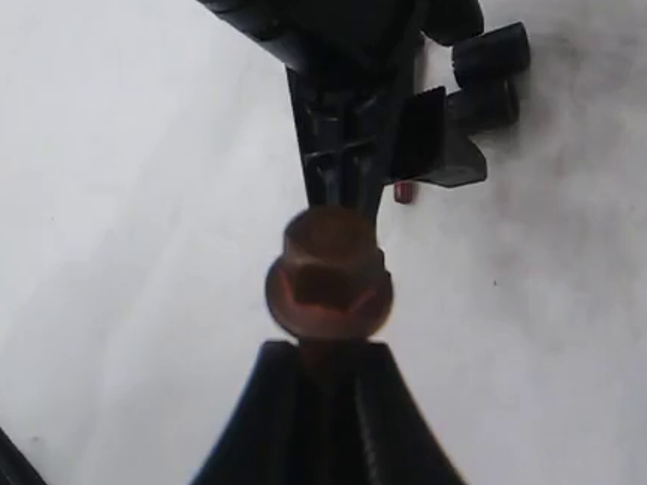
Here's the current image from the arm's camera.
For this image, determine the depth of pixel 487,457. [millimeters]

303mm

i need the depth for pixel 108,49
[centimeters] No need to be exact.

47cm

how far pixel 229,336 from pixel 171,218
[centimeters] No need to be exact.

8cm

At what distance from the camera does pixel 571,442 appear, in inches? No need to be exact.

11in

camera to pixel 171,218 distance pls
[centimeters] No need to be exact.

42cm

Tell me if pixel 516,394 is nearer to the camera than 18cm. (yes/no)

no

